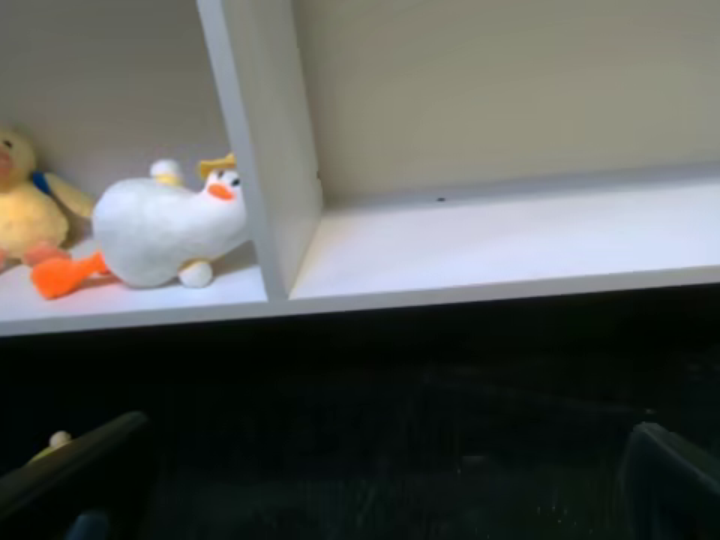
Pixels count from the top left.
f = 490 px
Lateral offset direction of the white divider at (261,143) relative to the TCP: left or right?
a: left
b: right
a
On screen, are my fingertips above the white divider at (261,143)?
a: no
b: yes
a
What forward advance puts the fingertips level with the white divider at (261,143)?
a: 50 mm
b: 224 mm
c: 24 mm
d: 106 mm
b
